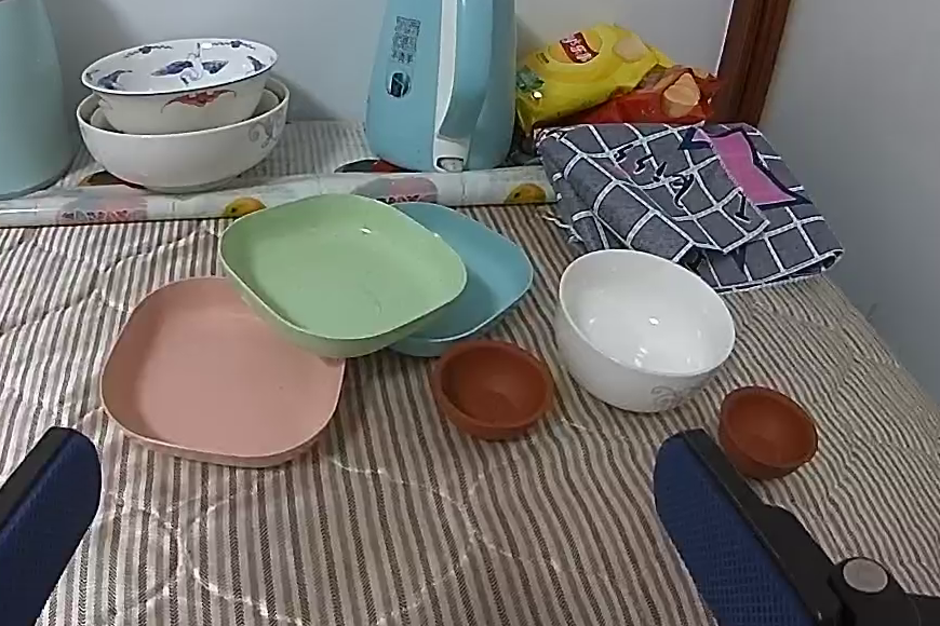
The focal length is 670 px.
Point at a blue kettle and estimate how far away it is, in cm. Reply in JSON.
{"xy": [443, 56], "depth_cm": 54.8}
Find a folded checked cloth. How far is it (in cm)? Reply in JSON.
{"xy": [692, 186], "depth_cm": 55.9}
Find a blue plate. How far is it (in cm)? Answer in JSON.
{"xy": [486, 272], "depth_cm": 49.4}
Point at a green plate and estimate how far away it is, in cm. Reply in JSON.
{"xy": [341, 272], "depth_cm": 44.8}
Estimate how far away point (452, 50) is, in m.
0.54
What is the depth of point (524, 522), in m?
0.33
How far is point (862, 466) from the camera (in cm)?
35.4
